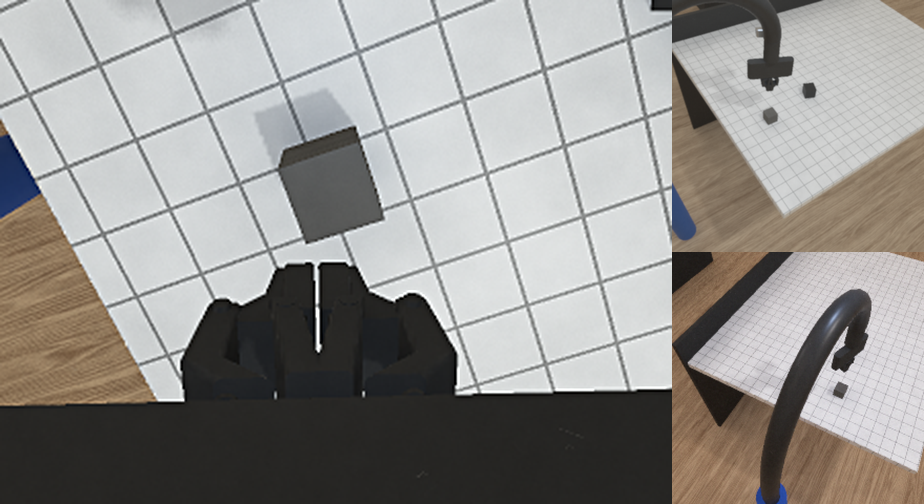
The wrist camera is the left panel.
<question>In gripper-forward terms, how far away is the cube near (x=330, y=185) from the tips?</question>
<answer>111 mm</answer>
